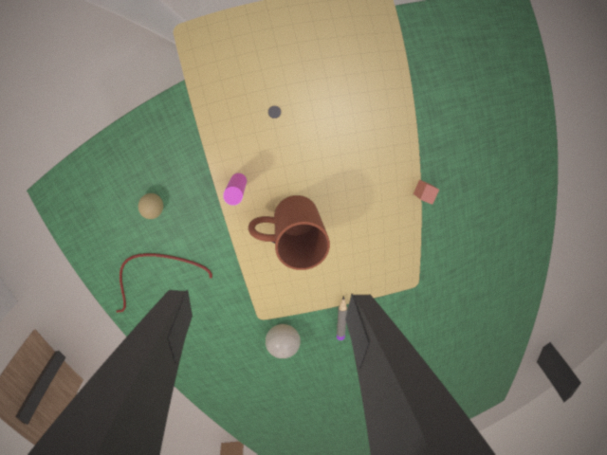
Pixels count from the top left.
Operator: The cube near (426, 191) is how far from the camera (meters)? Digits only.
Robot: 0.424
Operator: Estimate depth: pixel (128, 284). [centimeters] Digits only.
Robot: 47.1
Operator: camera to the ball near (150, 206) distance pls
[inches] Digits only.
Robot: 14.8
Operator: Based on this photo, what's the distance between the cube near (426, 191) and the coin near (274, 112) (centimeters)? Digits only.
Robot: 25.8
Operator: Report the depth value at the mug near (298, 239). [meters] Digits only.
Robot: 0.444
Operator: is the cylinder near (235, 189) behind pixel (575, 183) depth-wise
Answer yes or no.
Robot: No.
